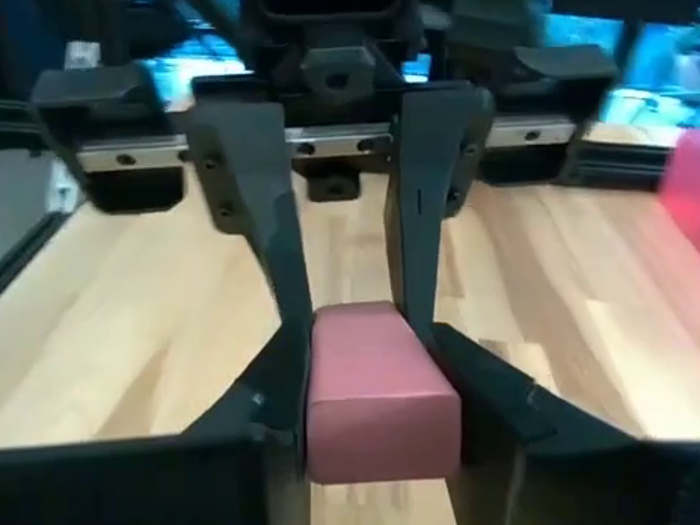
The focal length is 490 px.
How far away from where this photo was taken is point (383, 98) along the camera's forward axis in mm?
163

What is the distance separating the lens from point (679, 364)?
0.315m

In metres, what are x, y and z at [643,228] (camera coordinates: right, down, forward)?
(0.262, -0.030, 0.441)

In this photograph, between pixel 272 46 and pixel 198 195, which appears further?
pixel 198 195

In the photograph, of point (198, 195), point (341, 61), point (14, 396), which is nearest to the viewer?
point (341, 61)

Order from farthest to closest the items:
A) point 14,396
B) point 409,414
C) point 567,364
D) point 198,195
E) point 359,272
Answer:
point 198,195
point 359,272
point 567,364
point 14,396
point 409,414

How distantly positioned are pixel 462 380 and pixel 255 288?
0.278 m

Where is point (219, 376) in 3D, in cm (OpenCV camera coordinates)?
(-7.5, 6.6, 28.3)

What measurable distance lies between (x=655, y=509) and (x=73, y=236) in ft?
1.365

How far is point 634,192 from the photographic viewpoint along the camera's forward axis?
49.4 cm

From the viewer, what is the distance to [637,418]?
0.917 ft

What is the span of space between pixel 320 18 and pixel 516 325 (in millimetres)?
245

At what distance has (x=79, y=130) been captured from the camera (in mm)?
155

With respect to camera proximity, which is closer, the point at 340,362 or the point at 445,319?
the point at 340,362

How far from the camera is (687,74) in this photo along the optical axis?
2.913m

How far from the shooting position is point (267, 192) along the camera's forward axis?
0.138 metres

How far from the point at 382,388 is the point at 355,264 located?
296 millimetres

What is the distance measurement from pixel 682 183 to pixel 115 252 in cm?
49.0

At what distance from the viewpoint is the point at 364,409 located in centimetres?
7.5

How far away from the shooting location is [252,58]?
6.29 inches

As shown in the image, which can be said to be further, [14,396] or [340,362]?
[14,396]

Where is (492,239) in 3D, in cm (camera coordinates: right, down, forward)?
(11.9, -2.0, 41.2)

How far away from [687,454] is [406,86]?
0.143m
